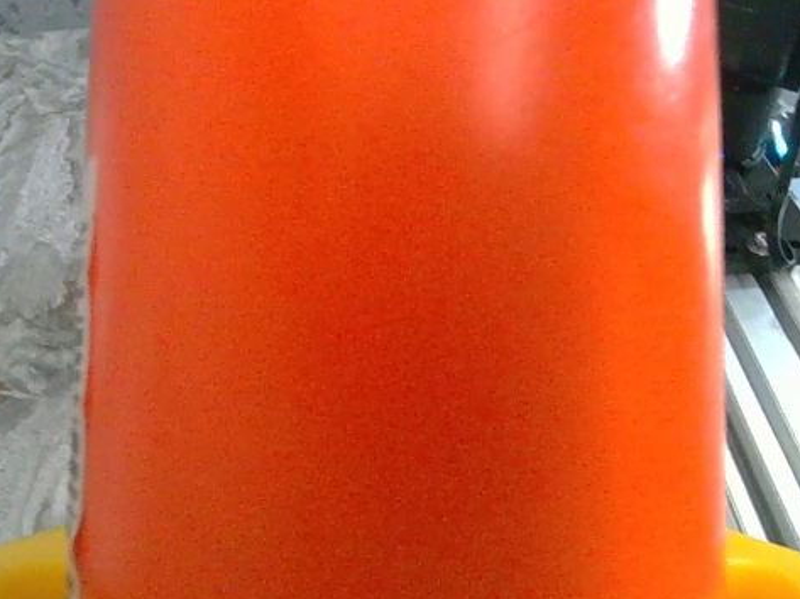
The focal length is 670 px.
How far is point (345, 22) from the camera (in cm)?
4.5
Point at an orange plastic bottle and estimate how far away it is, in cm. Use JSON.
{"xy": [405, 434], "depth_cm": 4.6}
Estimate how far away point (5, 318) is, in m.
0.370
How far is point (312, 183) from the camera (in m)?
0.045
